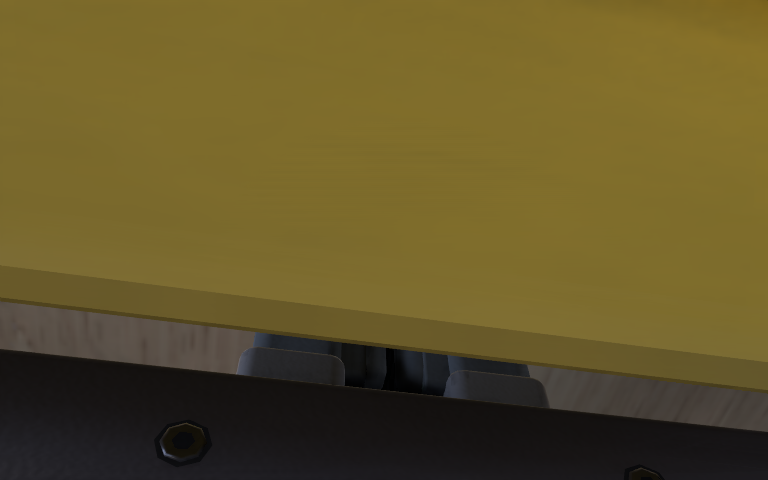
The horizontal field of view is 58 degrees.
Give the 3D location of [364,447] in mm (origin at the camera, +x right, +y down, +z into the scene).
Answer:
(-2, 19, 63)

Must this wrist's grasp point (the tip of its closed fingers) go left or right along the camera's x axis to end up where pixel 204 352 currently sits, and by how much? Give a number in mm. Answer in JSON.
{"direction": "left", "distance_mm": 45}

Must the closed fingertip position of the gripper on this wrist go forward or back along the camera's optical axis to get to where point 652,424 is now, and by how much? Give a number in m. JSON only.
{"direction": "back", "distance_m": 0.081}

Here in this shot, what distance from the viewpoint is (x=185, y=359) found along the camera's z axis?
7.19 inches

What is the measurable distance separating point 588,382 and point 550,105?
0.166 metres

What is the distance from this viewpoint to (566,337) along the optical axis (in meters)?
0.023

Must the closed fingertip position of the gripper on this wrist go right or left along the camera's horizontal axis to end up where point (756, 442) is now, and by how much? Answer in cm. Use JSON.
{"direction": "right", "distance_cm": 4.2}

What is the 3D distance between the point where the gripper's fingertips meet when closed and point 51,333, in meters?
0.095

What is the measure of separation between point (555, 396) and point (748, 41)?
140 mm

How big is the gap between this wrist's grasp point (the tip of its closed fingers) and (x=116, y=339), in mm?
83

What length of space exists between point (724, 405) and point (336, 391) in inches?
6.69

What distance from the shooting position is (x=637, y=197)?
0.032m

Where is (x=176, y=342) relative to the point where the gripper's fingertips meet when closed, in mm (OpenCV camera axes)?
(-51, 43, 27)

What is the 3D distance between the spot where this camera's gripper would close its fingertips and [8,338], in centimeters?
10.6

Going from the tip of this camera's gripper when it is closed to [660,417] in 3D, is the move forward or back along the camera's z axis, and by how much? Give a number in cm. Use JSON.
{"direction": "forward", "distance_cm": 4.8}

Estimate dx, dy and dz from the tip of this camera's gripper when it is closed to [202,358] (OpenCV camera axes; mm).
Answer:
(-46, 48, 30)

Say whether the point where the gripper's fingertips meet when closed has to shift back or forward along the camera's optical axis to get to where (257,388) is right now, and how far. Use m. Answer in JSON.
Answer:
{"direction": "back", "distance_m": 0.086}

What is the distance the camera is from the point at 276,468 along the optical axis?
0.195ft

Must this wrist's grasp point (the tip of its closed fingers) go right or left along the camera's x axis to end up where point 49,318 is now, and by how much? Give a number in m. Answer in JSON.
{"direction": "left", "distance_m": 0.082}

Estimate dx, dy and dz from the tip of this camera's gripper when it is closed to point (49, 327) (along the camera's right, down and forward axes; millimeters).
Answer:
(-83, 39, 23)
